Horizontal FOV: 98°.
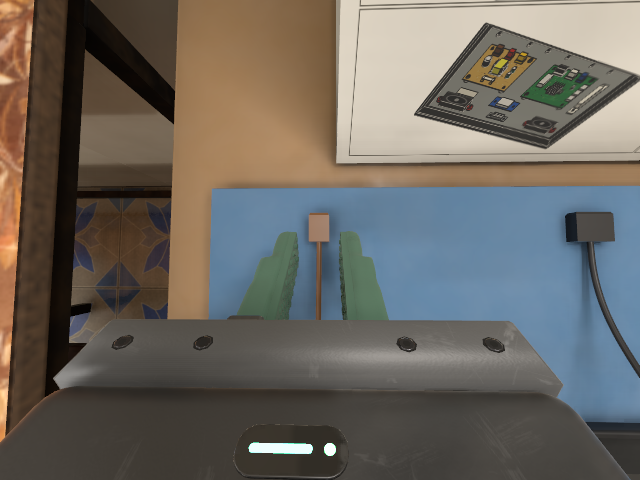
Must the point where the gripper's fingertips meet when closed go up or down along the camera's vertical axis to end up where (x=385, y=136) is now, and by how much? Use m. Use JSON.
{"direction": "up", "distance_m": 0.075}

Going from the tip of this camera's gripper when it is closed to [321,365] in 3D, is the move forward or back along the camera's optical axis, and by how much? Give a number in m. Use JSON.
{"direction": "back", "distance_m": 0.101}

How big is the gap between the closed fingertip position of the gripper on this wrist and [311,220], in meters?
0.04

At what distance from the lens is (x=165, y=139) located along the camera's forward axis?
2.199 feet

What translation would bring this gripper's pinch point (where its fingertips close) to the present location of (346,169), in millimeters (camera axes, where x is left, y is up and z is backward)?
(-21, 58, -52)

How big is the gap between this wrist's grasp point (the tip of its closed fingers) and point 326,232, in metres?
0.03

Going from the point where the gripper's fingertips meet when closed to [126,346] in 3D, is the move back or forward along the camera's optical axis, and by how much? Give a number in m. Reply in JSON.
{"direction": "back", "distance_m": 0.094}

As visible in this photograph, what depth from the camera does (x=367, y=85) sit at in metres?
0.16

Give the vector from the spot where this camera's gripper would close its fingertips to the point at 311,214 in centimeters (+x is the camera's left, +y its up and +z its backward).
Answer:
(0.5, 2.2, -3.0)

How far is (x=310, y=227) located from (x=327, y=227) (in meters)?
0.01

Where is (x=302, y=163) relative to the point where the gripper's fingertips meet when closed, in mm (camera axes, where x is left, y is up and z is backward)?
(13, 63, -54)

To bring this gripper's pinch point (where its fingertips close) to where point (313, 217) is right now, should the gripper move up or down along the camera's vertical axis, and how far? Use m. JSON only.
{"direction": "up", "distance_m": 0.019}

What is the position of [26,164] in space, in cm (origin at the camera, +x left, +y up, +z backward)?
(17.3, 4.5, -16.5)

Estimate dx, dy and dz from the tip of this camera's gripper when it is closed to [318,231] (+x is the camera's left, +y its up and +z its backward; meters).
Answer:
(0.000, 0.010, -0.029)

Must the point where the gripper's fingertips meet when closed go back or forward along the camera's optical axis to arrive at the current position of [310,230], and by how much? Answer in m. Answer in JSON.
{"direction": "forward", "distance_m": 0.029}

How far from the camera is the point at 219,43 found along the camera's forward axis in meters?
0.23

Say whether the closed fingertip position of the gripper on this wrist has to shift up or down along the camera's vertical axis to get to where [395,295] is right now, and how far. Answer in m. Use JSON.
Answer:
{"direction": "down", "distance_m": 0.035}

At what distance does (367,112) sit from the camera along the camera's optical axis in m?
0.18

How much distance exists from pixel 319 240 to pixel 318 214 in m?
0.02
